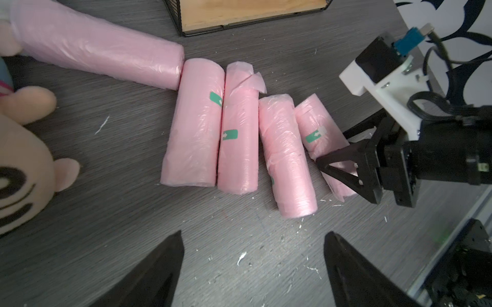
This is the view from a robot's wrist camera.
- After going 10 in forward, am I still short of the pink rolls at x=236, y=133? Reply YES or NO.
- NO
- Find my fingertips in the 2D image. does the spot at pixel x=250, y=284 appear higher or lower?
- The spot at pixel x=250, y=284 is lower in the 2D image.
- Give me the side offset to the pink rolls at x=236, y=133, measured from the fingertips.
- Looks like 1.5 cm left.
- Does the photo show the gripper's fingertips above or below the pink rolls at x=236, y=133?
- In the photo, the gripper's fingertips are below the pink rolls at x=236, y=133.
